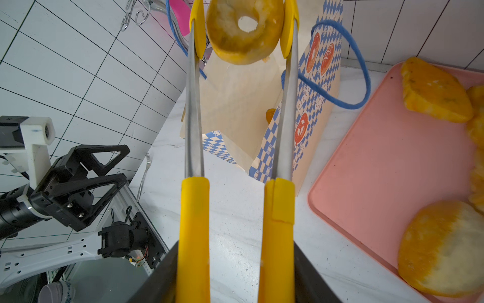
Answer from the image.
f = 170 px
Up/down (gripper camera) from the tool axis to the braided loaf @ [435, 91]	Up.
remaining fingertip advance to the braided loaf @ [435, 91]	10.2 inches.
the braided loaf @ [435, 91] left or right of hand	Right.
